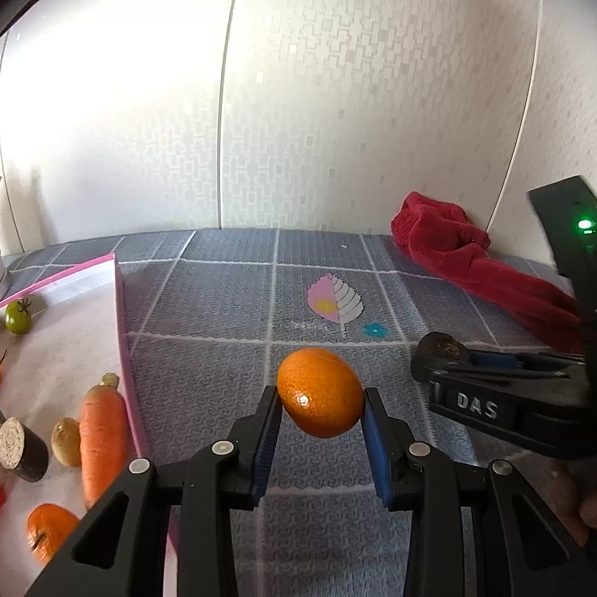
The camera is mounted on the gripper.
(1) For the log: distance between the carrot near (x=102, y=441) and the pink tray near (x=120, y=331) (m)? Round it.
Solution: 0.08 meters
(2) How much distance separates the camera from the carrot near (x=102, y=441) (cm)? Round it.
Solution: 10 centimeters
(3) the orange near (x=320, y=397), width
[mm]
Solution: 31 millimeters
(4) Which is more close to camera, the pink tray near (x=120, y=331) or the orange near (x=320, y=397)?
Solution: the orange
